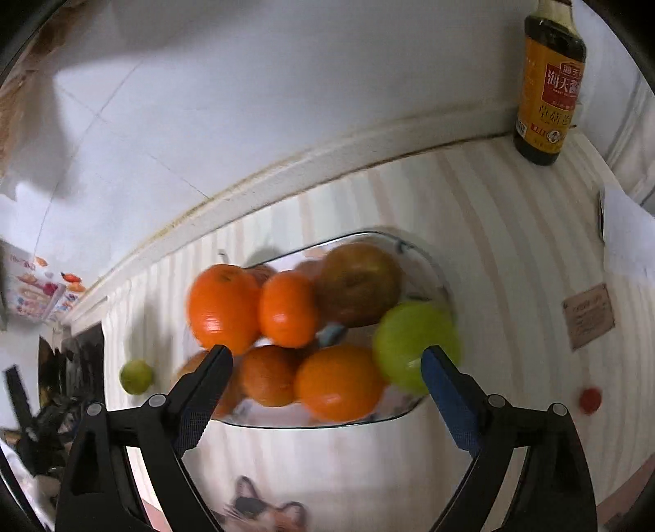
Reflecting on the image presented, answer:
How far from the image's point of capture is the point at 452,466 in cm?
15.2

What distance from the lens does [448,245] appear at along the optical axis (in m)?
0.212

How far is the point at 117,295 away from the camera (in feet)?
1.355

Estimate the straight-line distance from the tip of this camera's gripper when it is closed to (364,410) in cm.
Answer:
6.0

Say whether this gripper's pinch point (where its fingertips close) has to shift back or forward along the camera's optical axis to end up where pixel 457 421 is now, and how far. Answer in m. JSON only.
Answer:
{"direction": "back", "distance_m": 0.060}

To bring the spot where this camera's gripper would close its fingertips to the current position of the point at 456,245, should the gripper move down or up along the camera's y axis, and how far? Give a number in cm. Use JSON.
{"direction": "up", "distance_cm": 6.6}

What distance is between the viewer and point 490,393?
162 millimetres

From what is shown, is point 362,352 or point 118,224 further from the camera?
point 118,224

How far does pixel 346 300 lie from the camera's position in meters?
0.170

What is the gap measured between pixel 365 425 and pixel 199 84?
327 mm

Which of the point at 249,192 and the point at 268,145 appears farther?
the point at 249,192

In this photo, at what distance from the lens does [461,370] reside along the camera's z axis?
0.178 metres

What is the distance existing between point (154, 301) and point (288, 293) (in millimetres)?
301

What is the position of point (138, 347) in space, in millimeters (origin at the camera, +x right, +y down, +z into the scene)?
(-322, 119, 336)

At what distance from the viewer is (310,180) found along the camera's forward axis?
0.278m

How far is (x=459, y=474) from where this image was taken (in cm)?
14.7

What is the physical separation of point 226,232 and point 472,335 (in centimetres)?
30.9

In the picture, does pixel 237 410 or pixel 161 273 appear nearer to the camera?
pixel 237 410

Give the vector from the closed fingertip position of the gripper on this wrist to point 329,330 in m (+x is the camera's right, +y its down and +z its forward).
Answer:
(0.002, 0.010, 0.093)

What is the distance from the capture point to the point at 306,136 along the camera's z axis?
233 millimetres

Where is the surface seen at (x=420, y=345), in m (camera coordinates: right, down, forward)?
(0.053, 0.038, 0.133)

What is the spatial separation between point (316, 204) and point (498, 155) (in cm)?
22.4

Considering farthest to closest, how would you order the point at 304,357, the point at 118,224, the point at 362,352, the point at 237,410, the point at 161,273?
the point at 161,273
the point at 118,224
the point at 237,410
the point at 304,357
the point at 362,352

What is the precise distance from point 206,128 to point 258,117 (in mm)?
53

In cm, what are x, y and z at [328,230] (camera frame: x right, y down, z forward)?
(0.2, -5.0, 26.2)

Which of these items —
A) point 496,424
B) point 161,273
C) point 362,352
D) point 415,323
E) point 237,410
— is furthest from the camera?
point 161,273

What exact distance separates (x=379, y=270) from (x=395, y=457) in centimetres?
16.2
